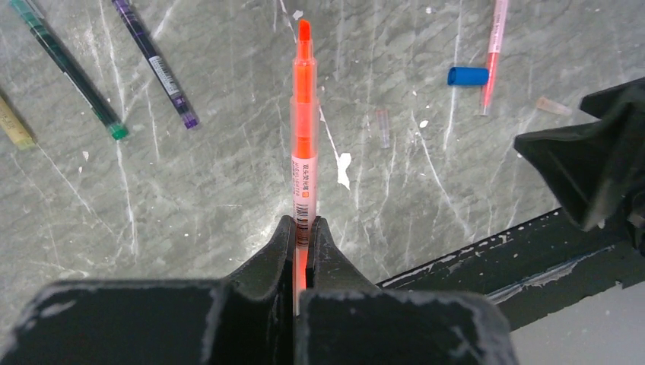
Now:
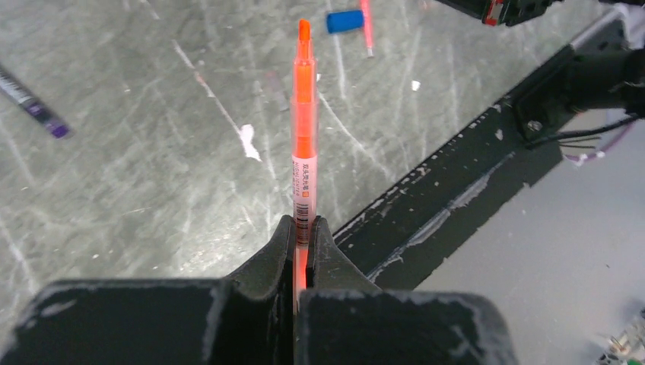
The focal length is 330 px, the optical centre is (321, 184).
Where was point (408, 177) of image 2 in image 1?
[487, 241]
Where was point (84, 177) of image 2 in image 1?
[197, 165]
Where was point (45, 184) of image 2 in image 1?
[167, 163]
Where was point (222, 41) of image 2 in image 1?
[346, 72]
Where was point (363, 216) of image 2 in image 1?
[430, 266]
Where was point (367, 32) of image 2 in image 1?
[487, 91]
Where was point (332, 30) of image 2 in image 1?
[453, 82]
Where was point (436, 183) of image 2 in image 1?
[515, 255]
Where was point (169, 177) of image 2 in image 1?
[265, 183]
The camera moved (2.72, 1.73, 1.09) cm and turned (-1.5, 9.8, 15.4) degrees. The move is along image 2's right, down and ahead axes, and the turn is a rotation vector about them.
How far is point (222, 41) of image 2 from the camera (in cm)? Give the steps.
Match in image 1: (346, 72)
Lens distortion: small
Corrected for the turn = (346, 72) rotated by (1.5, -9.8, -15.4) degrees = (258, 66)
Shift in x = 258 − 222 = 36 px
Pixels from centre = 258 − 321 = -63 px
Depth = (focal length × move right − pixels from centre × move ahead) ÷ shift = (330 × 2.72 − (-63) × 1.09) ÷ 36 = (897.6 − (-68.67)) ÷ 36 = 966.27 ÷ 36 = 26.8 cm
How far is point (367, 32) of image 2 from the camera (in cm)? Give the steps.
Match in image 1: (487, 91)
Lens distortion: small
Corrected for the turn = (487, 91) rotated by (1.5, -9.8, -15.4) degrees = (394, 56)
Shift in x = 394 − 367 = 27 px
Pixels from centre = 394 − 321 = 73 px
Depth = (focal length × move right − pixels from centre × move ahead) ÷ shift = (330 × 2.72 − 73 × 1.09) ÷ 27 = (897.6 − 79.57) ÷ 27 = 818.03 ÷ 27 = 30.3 cm
